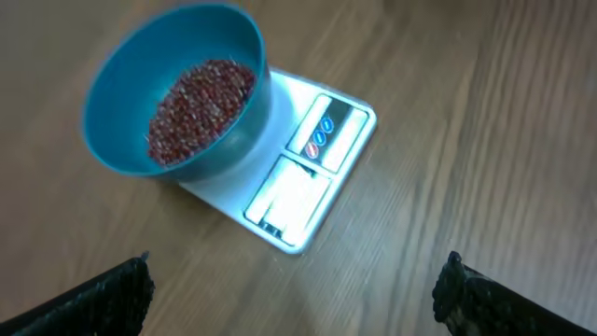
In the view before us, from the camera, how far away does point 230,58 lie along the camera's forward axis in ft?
1.000

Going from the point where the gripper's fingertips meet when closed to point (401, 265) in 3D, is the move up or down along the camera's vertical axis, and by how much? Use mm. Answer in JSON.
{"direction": "down", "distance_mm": 41}

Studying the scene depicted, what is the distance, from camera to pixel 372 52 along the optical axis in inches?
12.77

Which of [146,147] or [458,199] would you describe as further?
[146,147]

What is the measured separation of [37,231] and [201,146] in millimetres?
257

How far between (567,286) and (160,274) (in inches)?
12.81

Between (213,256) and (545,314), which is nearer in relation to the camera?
(545,314)

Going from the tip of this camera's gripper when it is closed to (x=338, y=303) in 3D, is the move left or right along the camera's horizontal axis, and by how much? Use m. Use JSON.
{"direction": "right", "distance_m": 0.031}

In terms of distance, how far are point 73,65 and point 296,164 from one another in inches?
16.92

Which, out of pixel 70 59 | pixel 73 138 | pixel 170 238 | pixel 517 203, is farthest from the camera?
pixel 70 59

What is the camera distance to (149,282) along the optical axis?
9.7 cm

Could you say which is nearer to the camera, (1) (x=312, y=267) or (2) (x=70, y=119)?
(1) (x=312, y=267)

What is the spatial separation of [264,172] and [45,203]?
296 mm

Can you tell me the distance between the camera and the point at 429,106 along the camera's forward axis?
0.282 meters

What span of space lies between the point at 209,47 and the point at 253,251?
0.205 metres

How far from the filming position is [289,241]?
25.2cm

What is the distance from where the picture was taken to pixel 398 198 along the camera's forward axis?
0.256 meters

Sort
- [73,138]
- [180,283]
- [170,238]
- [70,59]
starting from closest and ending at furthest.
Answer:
[180,283] → [170,238] → [73,138] → [70,59]

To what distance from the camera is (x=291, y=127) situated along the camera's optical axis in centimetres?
29.0

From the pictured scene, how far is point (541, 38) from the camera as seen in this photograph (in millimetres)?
279

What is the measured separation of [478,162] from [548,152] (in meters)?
0.052

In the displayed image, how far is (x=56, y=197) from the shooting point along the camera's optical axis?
366mm

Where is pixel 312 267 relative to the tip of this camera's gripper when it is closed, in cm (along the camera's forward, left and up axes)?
(15.7, -1.1, -4.8)

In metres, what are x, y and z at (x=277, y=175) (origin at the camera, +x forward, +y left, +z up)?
(0.276, 0.021, -0.005)

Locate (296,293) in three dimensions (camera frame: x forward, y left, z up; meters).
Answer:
(0.247, 0.003, -0.102)

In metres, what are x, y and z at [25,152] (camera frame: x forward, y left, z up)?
(0.417, 0.382, 0.023)

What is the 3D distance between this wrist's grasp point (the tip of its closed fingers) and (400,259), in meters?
0.167
